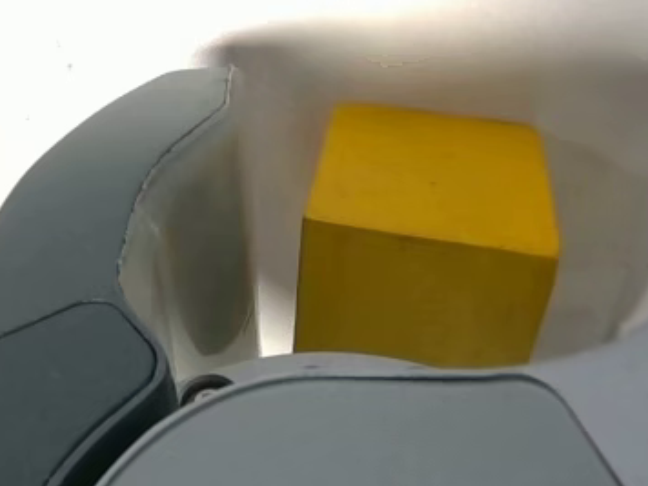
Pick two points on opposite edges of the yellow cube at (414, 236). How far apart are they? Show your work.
True span ≈ 3.9 cm
Edges: (305, 224), (558, 252)
Span in pixels = √((558 − 305)² + (252 − 224)²) = 255 px
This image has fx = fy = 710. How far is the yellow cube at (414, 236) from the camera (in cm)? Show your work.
Depth = focal length × true span / span in pixels = 710 × 3.9 / 255 = 10.9 cm
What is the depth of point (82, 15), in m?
0.152
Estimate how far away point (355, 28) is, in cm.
13.8
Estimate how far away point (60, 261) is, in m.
0.081
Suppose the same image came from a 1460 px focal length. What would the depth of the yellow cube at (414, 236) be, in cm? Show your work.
Depth = focal length × true span / span in pixels = 1460 × 3.9 / 255 = 22.3 cm
